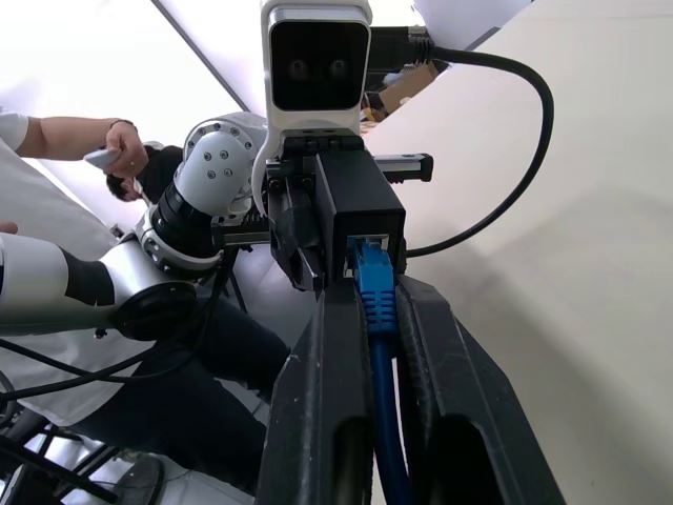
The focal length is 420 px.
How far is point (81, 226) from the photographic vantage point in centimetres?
75.5

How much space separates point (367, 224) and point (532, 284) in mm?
174

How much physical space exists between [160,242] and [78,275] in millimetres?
59

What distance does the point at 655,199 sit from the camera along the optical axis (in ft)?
0.772

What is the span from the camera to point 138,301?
0.298 metres

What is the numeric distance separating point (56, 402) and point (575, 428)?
0.746m

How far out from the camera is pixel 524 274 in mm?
260

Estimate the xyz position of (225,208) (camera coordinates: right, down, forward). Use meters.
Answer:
(-0.073, -0.030, 0.286)

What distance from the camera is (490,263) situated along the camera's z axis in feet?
0.929

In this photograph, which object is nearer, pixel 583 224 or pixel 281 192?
pixel 281 192

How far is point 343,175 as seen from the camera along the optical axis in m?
0.136

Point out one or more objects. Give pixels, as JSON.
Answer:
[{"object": "thin bright blue Ethernet cable", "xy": [376, 358]}]

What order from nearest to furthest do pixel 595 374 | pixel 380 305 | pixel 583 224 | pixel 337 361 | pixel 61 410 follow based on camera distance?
pixel 337 361
pixel 380 305
pixel 595 374
pixel 583 224
pixel 61 410

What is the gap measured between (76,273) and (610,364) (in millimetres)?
324

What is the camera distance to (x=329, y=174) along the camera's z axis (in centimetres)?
13.6

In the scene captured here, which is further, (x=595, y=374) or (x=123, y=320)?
(x=123, y=320)

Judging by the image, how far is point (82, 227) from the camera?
29.81 inches

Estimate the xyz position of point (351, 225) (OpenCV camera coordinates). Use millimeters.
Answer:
(6, -8, 119)
